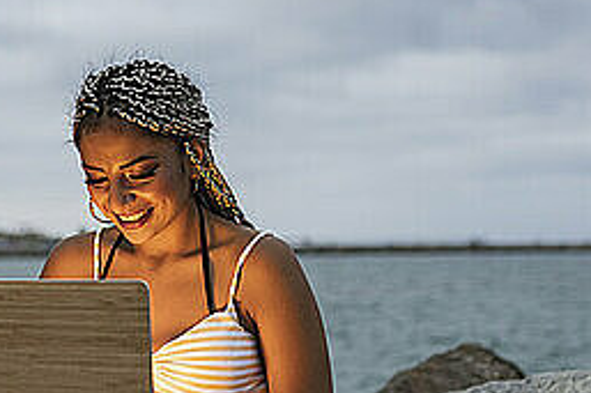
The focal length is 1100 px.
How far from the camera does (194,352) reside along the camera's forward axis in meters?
3.39

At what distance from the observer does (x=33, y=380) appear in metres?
2.74

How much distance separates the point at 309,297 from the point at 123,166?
0.70 m

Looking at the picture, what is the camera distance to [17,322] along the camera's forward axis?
2738 millimetres

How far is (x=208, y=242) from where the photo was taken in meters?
3.57

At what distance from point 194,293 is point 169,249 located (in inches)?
7.2

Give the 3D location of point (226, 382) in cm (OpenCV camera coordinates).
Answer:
(-21, 57, 339)

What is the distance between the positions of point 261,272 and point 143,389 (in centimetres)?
87

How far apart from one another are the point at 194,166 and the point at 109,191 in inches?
12.1

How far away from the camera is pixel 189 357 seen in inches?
134

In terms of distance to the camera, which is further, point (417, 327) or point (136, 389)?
point (417, 327)

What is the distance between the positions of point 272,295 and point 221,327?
18 cm

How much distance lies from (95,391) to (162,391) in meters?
0.78

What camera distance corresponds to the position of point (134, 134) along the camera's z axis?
130 inches

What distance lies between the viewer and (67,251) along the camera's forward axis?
3852 millimetres

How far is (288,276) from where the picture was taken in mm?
3425

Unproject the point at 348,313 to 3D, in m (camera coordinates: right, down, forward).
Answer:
(1.87, 4.26, 40.50)

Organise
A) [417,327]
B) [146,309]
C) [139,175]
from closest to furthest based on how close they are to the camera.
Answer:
[146,309]
[139,175]
[417,327]

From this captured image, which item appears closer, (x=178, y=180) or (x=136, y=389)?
(x=136, y=389)

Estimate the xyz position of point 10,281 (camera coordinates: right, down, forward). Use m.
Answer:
(-0.72, 0.21, 2.71)

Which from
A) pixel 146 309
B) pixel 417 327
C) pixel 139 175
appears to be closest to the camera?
pixel 146 309

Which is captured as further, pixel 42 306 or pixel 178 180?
pixel 178 180

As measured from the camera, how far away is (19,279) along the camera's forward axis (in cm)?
274
